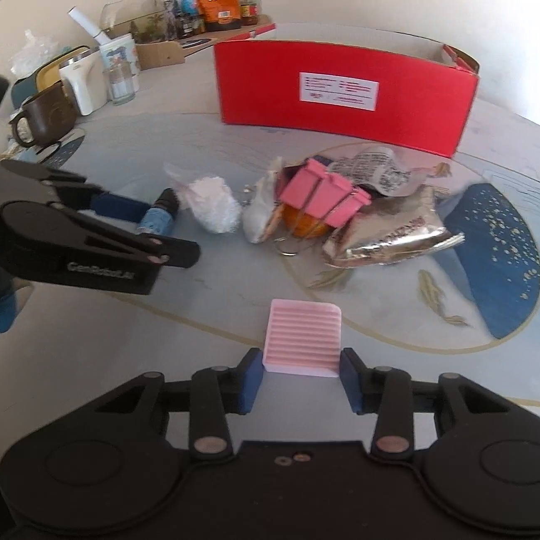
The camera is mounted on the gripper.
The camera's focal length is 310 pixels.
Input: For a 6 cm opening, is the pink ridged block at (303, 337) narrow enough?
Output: yes
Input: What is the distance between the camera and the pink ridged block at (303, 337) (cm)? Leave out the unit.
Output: 15.8
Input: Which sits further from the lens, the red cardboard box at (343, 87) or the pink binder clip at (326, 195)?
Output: red cardboard box
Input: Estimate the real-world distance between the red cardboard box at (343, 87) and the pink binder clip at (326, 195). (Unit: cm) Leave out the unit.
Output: 17.4
